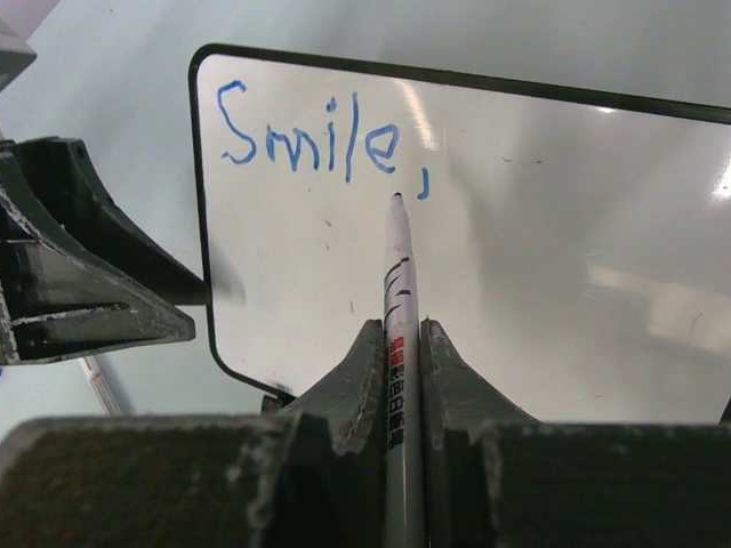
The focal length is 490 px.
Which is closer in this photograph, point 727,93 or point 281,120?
point 281,120

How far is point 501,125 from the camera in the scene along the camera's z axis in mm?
201

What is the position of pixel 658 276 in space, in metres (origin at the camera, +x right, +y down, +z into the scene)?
(0.125, 0.001, 0.199)

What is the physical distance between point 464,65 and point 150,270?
324mm

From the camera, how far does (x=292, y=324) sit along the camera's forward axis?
288mm

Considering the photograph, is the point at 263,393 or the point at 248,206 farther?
the point at 263,393

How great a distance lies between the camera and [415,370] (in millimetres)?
104

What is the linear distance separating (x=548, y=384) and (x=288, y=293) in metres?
0.148

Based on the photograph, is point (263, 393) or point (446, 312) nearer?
point (446, 312)

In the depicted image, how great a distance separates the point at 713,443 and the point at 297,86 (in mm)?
225

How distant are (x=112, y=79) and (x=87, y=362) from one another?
33.8 centimetres

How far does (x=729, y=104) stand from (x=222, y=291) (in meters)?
0.404

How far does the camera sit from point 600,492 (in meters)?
0.030

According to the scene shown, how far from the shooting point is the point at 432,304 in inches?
9.74

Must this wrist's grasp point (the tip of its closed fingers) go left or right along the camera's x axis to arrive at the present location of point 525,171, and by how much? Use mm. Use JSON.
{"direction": "right", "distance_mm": 56}

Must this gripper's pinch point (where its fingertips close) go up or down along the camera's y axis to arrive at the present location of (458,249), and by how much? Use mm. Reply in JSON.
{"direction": "up", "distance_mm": 29}

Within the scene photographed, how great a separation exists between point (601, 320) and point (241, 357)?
0.699ft

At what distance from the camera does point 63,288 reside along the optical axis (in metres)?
0.254

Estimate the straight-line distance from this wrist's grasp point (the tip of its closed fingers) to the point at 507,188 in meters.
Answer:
0.096

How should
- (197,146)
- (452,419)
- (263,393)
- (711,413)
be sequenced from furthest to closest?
(263,393) → (197,146) → (711,413) → (452,419)

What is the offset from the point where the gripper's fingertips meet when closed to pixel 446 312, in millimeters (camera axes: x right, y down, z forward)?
(29, 2, 97)

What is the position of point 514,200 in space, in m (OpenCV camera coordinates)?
(0.066, -0.032, 0.211)

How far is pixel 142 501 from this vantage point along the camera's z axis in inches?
1.26

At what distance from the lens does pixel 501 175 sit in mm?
209

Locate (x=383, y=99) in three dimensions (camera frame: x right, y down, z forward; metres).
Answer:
(0.008, -0.076, 0.215)

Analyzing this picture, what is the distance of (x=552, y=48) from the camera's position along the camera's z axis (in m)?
0.431

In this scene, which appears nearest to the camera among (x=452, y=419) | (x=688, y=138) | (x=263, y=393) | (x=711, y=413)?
(x=452, y=419)
